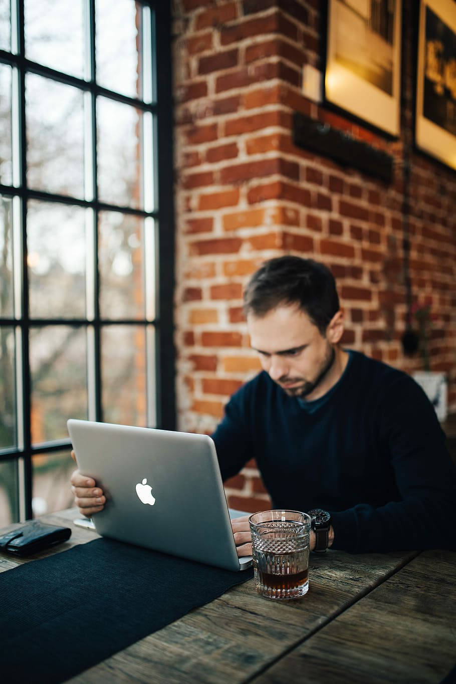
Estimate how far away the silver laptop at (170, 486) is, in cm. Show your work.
Edge pixels: (68, 421), (250, 565)
True size ≈ 42.4 cm
Apparent size = sqrt((250 - 68)^2 + (565 - 421)^2) = 232 px
Focal length ≈ 590 px
Depth = focal length * true size / apparent size = 590 * 42.4 / 232 = 107.8 cm
